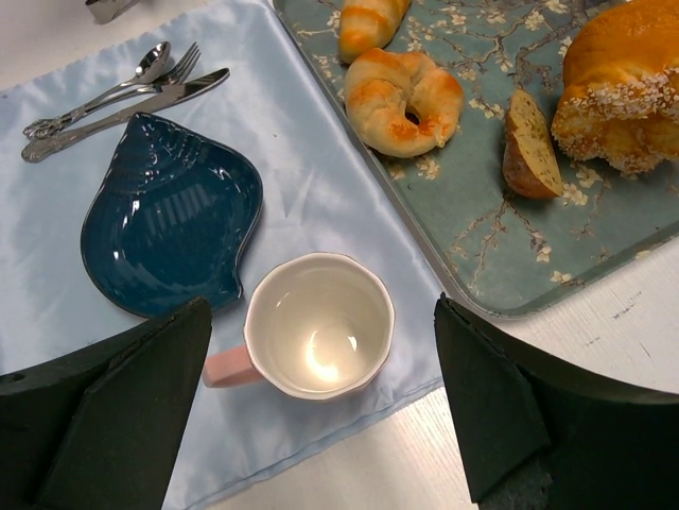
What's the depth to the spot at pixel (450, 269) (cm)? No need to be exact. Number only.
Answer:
34
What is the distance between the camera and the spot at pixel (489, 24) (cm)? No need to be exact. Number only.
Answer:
43
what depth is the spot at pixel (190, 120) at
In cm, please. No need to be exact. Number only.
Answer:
42
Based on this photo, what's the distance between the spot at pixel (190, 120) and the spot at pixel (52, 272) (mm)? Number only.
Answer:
194
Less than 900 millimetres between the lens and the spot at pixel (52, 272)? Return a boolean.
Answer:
true
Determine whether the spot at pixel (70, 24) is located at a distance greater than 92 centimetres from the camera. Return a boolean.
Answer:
false
